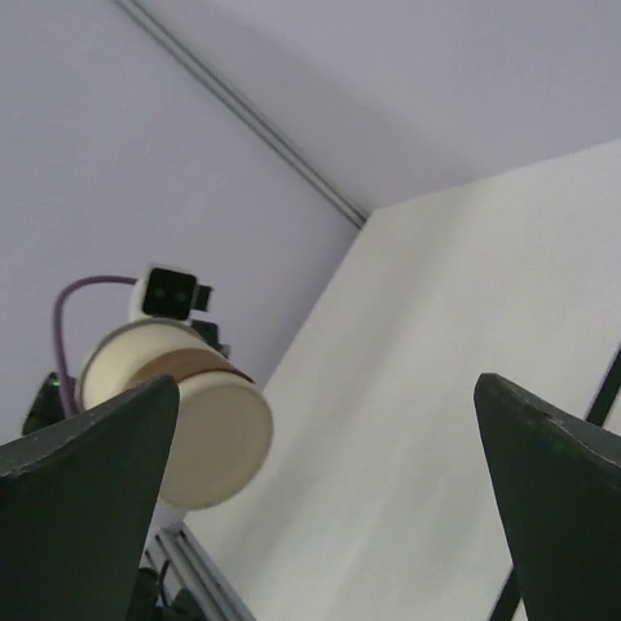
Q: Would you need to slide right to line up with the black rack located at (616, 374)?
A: yes
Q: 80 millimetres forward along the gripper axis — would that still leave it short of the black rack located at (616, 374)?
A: no
